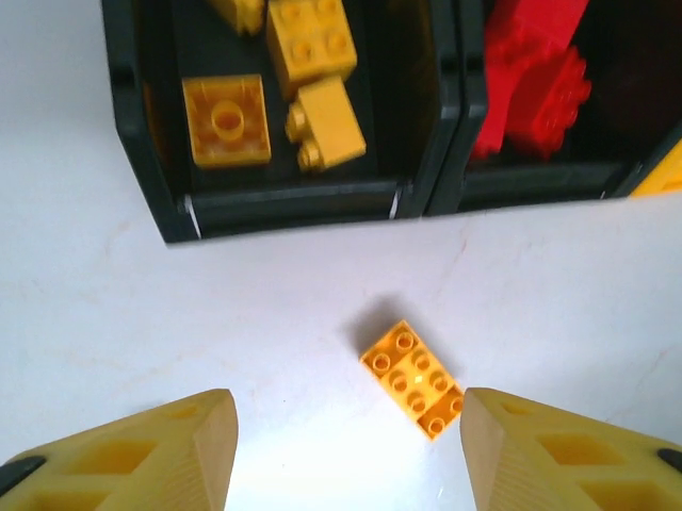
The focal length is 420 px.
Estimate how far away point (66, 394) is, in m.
0.206
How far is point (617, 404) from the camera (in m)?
0.273
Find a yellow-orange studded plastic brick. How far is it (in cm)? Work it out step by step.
Position in the image: (408, 372)
Edges: (381, 338), (451, 422)
Size in the image = sqrt((451 - 381)^2 + (422 - 338)^2) = 109 px
Physical size ≈ 6.1 cm
Depth = focal length * physical size / size in the image = 420 * 6.1 / 109 = 23.5 cm
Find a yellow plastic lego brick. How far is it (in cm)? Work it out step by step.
Position in the image: (321, 119)
Edges: (306, 87), (336, 164)
Size in the image = sqrt((336 - 306)^2 + (164 - 87)^2) = 83 px
Physical size ≈ 3.4 cm
Depth = focal length * physical size / size in the image = 420 * 3.4 / 83 = 17.2 cm
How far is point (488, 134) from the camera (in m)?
0.206
